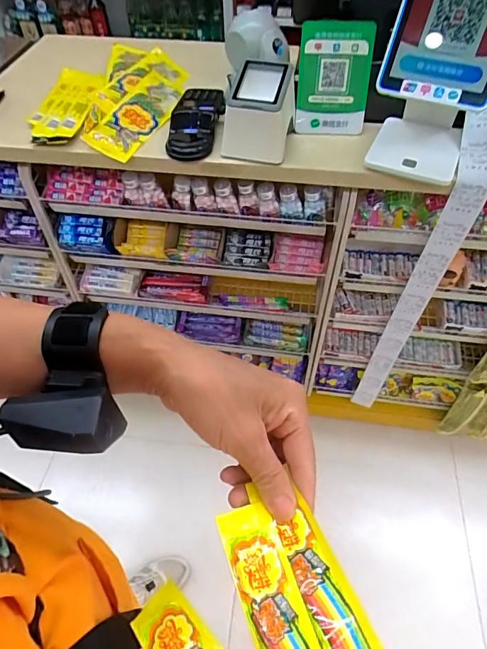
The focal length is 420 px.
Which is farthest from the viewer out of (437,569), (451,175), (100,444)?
(437,569)

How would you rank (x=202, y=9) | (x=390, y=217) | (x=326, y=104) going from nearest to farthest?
(x=326, y=104)
(x=390, y=217)
(x=202, y=9)

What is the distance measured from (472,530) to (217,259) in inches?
40.14

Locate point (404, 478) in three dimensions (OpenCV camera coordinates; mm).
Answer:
(471, 450, 1224)

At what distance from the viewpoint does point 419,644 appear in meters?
1.048

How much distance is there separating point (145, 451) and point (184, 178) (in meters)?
0.920

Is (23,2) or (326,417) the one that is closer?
(326,417)

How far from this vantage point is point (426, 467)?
1.216 meters

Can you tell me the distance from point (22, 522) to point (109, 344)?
0.614 feet

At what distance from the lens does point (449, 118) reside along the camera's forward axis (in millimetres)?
676

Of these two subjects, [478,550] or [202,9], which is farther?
[202,9]

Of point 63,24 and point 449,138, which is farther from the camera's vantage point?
point 63,24

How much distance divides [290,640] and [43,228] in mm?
861

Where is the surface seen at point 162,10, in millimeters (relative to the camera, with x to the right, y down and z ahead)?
(-281, -1087, 1446)

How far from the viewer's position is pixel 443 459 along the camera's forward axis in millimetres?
1210

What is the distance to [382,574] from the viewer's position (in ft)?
3.782

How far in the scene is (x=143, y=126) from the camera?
724 mm

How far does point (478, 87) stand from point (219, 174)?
37.6 cm

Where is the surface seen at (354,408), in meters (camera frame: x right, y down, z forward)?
(0.321, 0.243, 1.206)

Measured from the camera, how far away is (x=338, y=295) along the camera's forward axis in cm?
95.9

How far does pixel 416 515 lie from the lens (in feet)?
3.924

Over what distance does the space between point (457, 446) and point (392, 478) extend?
0.685ft

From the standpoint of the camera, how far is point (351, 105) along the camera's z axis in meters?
0.684
